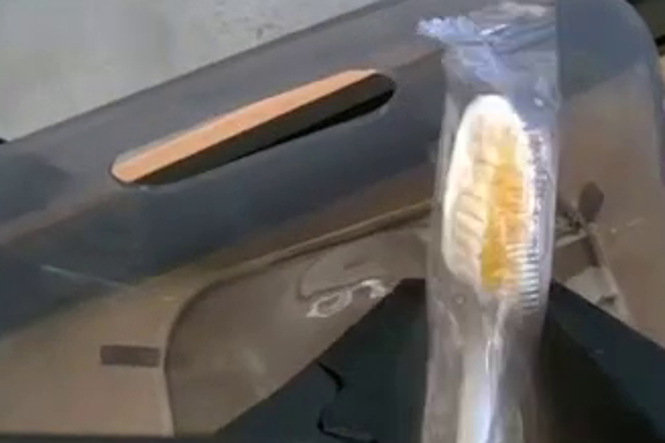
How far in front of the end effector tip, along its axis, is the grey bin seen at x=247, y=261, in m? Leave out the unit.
0.068
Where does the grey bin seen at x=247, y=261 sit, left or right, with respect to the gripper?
left
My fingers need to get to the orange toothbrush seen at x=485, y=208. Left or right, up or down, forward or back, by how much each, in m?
right 0.001, then up 0.017, then forward 0.001
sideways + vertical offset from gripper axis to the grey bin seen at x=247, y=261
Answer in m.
left 0.057, then down 0.024
